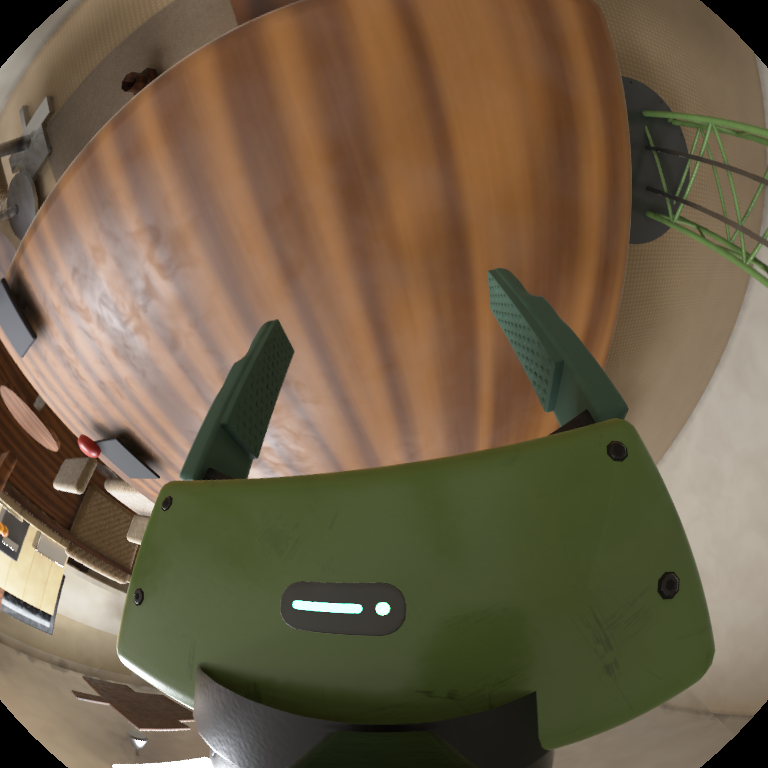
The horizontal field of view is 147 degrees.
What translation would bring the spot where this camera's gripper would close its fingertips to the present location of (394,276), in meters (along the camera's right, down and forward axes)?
(0.007, -0.033, 0.039)

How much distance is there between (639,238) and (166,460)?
1183mm

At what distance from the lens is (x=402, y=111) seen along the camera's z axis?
0.11 metres

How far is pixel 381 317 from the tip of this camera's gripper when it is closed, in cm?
6.1

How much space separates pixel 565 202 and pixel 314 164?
15.3cm

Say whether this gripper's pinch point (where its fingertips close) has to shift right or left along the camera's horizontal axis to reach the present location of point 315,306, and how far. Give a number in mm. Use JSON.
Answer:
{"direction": "left", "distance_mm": 46}

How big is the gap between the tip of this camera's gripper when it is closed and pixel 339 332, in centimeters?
7.4

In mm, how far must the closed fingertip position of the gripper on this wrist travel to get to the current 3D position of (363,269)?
53

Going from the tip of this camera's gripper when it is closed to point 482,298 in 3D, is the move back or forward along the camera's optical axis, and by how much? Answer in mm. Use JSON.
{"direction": "forward", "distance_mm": 49}

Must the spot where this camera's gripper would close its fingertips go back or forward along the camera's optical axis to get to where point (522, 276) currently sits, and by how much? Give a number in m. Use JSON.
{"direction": "forward", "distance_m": 0.036}

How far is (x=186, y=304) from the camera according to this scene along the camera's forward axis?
0.19 metres

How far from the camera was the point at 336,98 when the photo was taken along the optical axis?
0.348 ft

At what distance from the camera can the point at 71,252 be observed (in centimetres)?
13.8

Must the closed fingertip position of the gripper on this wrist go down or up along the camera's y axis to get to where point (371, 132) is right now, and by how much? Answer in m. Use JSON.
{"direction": "up", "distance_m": 0.100}

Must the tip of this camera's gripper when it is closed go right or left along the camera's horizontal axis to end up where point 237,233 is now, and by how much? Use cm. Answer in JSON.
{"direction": "left", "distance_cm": 9.2}

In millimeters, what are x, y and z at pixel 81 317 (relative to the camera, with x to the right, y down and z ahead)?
(-297, -65, 181)

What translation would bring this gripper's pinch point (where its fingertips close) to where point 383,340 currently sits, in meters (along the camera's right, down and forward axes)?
(0.000, 0.004, 0.072)

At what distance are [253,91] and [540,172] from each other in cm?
17.2

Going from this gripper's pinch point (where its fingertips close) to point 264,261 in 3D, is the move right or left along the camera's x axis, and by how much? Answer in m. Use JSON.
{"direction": "left", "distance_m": 0.076}

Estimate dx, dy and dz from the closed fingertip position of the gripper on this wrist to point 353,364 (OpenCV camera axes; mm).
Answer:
(-23, 20, 87)
